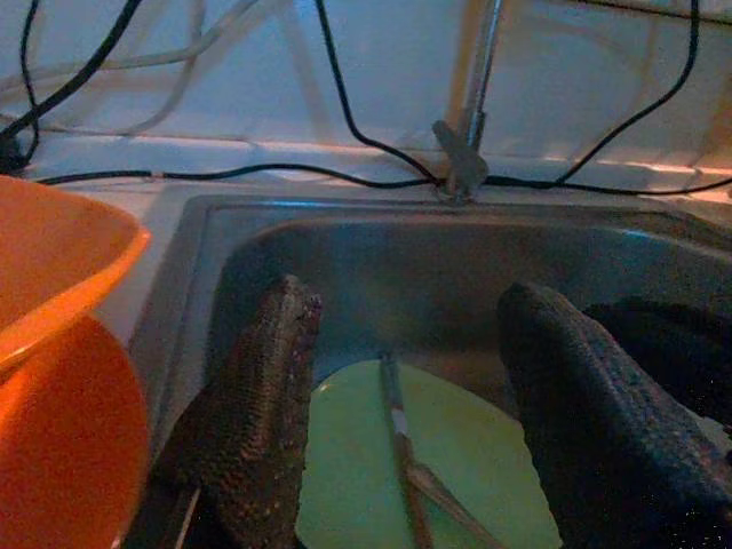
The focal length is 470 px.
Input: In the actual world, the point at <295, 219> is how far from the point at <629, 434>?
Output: 35 centimeters
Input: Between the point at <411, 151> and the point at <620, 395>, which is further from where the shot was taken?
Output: the point at <411, 151>
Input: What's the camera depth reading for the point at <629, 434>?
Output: 6 centimeters
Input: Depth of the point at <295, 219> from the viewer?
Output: 39 centimeters
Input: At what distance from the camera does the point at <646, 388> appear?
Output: 6 centimeters
